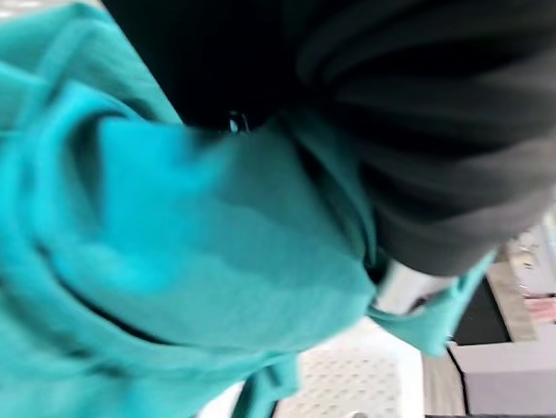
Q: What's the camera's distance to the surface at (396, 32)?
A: 5.1 cm
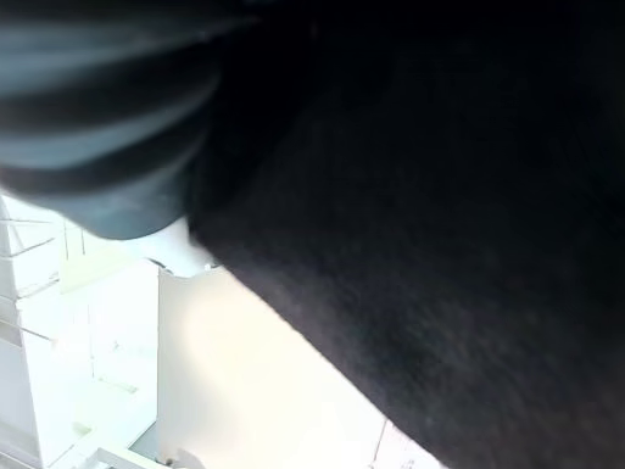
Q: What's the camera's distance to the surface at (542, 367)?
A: 6.7 cm
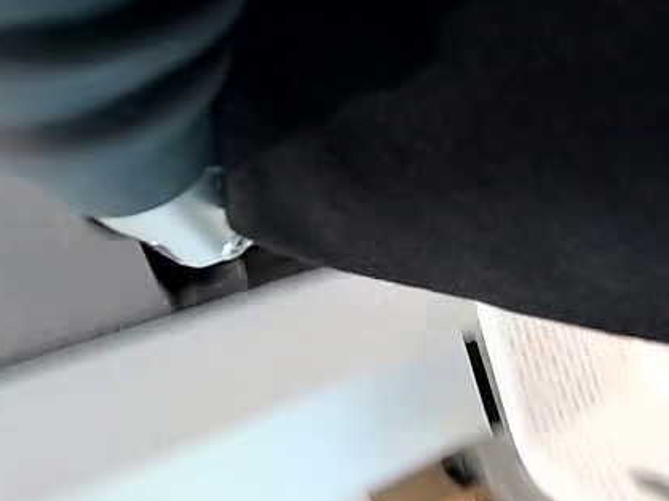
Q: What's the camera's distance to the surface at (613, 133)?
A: 8.2 cm
